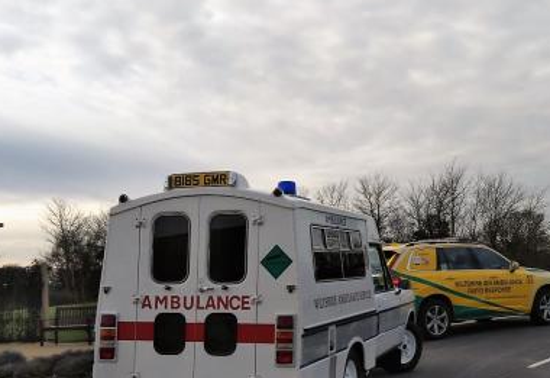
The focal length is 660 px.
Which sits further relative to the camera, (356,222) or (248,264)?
(356,222)

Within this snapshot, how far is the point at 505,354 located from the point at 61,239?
37.3 metres

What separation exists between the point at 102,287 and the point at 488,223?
4126 centimetres

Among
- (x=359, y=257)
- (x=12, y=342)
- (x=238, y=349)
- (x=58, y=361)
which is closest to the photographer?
(x=238, y=349)

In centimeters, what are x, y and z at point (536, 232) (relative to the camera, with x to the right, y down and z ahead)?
(1735, 285, 4207)

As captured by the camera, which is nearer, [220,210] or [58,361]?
[220,210]

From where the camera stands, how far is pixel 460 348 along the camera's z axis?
39.1 feet

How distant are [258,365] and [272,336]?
0.30 metres

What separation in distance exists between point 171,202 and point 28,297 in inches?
737

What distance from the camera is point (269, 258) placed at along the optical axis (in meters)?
6.17

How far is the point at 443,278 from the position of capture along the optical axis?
515 inches

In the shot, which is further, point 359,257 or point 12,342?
point 12,342

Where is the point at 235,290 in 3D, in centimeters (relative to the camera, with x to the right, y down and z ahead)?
(-37, 96, 620)

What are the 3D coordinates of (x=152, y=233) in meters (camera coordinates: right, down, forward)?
(-1.20, 0.45, 6.58)

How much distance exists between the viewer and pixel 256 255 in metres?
6.21

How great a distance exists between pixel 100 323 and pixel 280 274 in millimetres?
1871

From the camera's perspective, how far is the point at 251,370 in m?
6.02

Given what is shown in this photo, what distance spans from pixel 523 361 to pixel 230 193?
6.38m

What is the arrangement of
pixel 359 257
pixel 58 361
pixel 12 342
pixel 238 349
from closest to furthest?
pixel 238 349
pixel 359 257
pixel 58 361
pixel 12 342

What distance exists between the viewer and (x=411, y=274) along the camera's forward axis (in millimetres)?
13059

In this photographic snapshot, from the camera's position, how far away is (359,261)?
7.96 meters

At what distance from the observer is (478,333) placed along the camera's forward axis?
1383 centimetres

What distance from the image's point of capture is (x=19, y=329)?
21.9m
